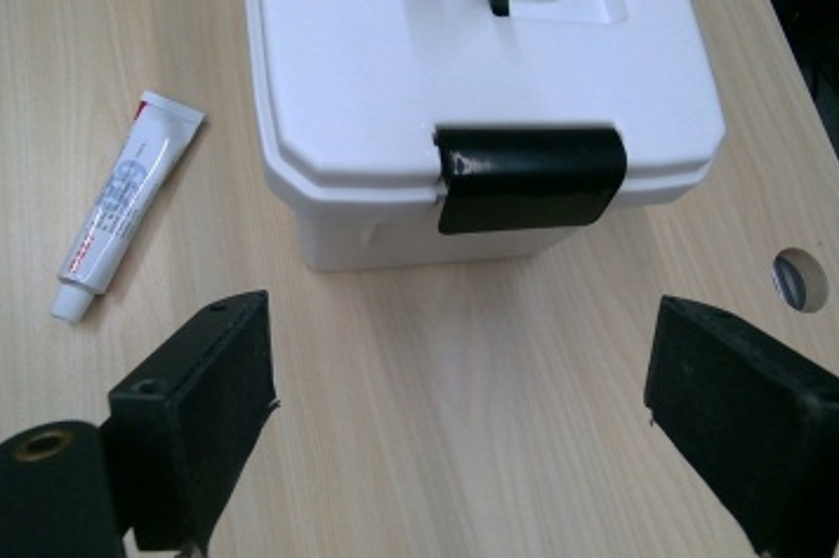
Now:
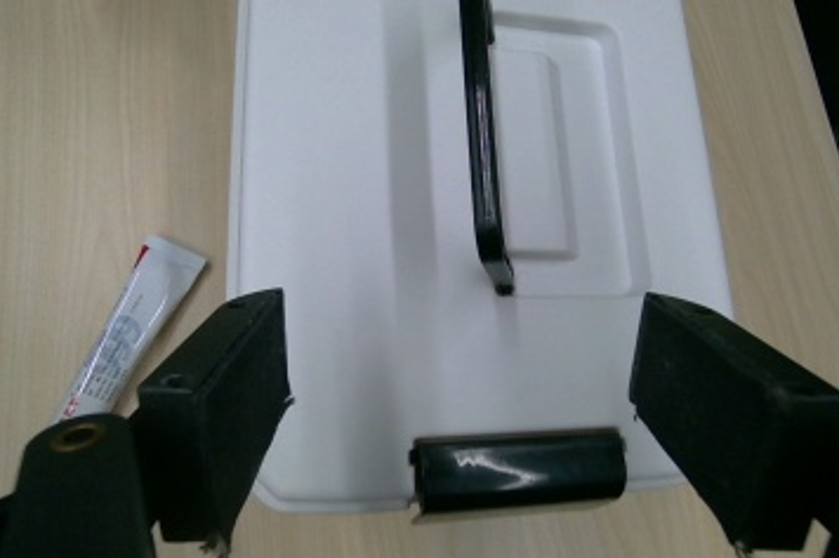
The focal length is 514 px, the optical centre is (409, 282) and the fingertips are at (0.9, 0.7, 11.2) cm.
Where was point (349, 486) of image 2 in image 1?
[381, 163]
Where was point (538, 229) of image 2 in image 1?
out of view
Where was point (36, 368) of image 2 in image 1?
[45, 220]
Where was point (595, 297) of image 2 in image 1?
[585, 24]
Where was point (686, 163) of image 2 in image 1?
out of view
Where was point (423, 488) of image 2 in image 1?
[448, 172]
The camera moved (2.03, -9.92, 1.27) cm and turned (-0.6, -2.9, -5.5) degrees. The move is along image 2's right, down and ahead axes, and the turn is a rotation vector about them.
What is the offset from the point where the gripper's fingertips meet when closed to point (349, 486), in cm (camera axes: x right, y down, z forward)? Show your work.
In image 1: (381, 163)
Lens distortion: small
With the camera's turn undone = (381, 163) rotated by (0.6, 2.9, 5.5) degrees = (419, 157)
Shift in y = 157 - 486 = -329 px
Pixels from centre = 157 - 282 = -125 px
Depth = (focal length * move down - pixels from centre * move ahead) / shift = (514 * (-9.92) - (-125) * 1.27) / (-329) = (-5098.88 - (-158.75)) / (-329) = -4940.13 / (-329) = 15.0 cm
Right of the camera = (x - centre x) * depth / focal length = (349 - 409) * 15.0 / 514 = -1.8 cm
Down from the camera = (y - centre y) * depth / focal length = (486 - 282) * 15.0 / 514 = 6.0 cm
From the fingertips = (right, down, depth) - fingertips = (-1.8, 6.0, 15.0) - (0.9, 0.7, 11.2) = (-2.7, 5.3, 3.8) cm
Would closing now pinch that exact spot? no
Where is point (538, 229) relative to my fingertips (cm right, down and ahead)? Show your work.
In image 1: out of view, so can't triangulate
Depth by eye ≈ 18.0 cm
Right of the camera = (x - centre x) * depth / focal length = (538 - 409) * 18.0 / 514 = 4.5 cm
Down from the camera = (y - centre y) * depth / focal length = (229 - 282) * 18.0 / 514 = -1.9 cm
From the fingertips = (right, down, depth) - fingertips = (4.5, -1.9, 18.0) - (0.9, 0.7, 11.2) = (3.6, -2.6, 6.8) cm
Would closing now pinch that exact spot? no
